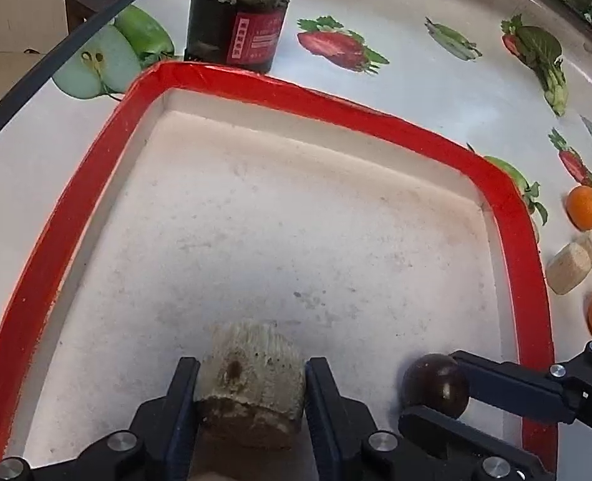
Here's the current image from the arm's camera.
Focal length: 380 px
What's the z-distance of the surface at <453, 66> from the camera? 33.2 cm, roughly.
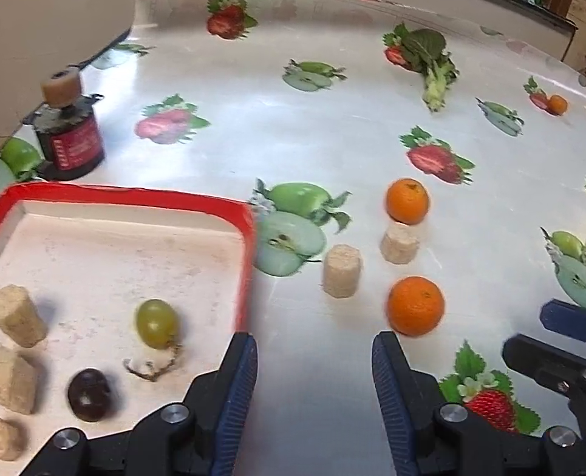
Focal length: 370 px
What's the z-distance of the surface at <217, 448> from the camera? 7.1 cm, roughly.
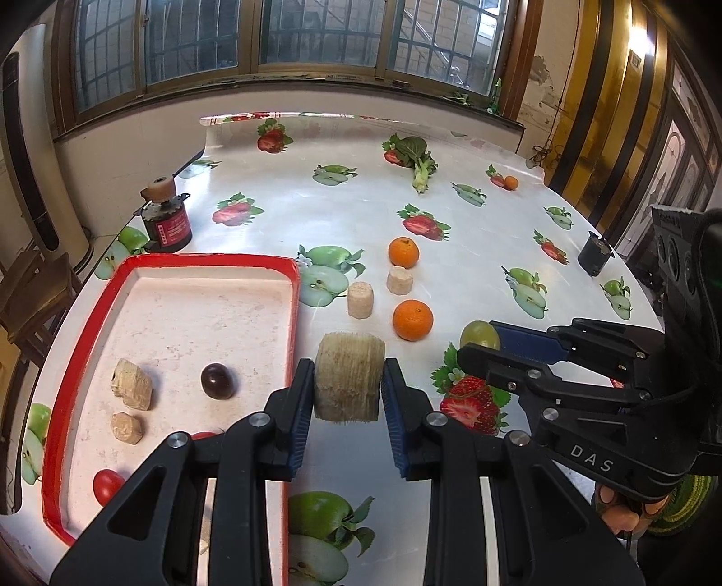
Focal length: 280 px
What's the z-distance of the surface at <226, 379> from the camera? 18.3 cm, roughly.
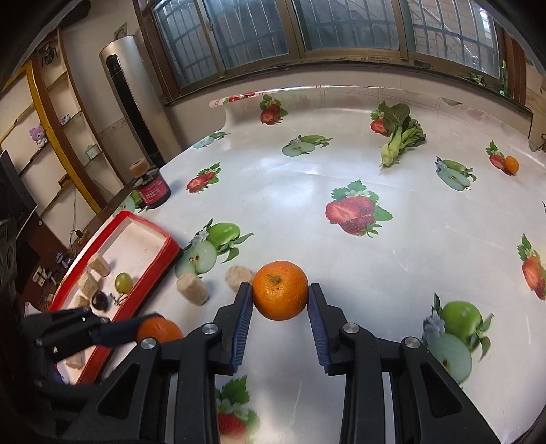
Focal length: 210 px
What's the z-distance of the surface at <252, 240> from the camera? 22.8 cm, roughly.
